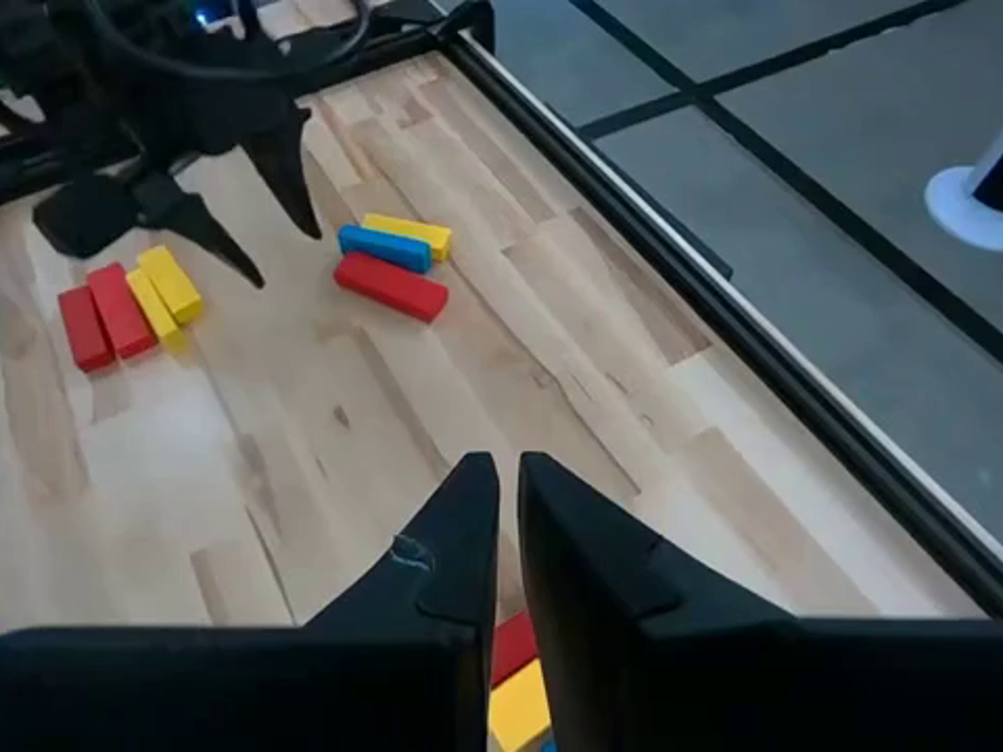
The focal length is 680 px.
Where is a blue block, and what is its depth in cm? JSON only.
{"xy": [404, 251], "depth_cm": 54.3}
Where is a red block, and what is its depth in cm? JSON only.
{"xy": [366, 274], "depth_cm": 54.1}
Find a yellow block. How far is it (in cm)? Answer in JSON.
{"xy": [157, 262], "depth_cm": 55.3}
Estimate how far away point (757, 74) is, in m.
2.075
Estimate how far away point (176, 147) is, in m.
0.349
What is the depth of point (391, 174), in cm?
62.6
